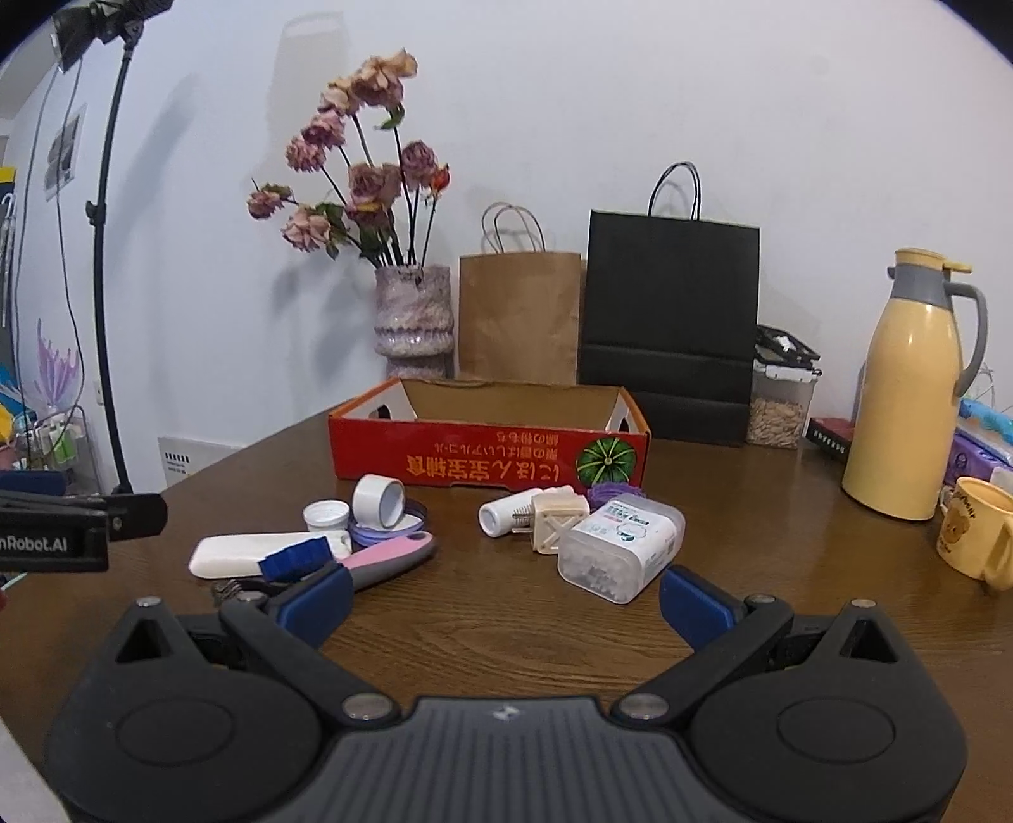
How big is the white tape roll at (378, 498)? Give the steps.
True size ≈ 4.4 cm
Edge pixels: (374, 528), (382, 476)
Size in pixels = √((382 - 374)² + (528 - 476)²) = 53 px
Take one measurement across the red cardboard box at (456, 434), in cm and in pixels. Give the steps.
True size ≈ 32.9 cm
Edge pixels: (329, 430), (649, 441)
Size in pixels = √((649 - 329)² + (441 - 430)²) = 320 px
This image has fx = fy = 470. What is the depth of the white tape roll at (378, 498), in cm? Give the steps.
Depth = focal length × true size / size in pixels = 470 × 4.4 / 53 = 39.0 cm
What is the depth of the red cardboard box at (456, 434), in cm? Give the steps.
Depth = focal length × true size / size in pixels = 470 × 32.9 / 320 = 48.3 cm
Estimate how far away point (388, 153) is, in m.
0.738
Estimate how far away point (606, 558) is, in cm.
30.6
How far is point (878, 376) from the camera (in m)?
0.421
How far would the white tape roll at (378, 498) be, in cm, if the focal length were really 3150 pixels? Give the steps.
Depth = focal length × true size / size in pixels = 3150 × 4.4 / 53 = 261.5 cm
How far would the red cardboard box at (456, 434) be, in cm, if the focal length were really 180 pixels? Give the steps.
Depth = focal length × true size / size in pixels = 180 × 32.9 / 320 = 18.5 cm
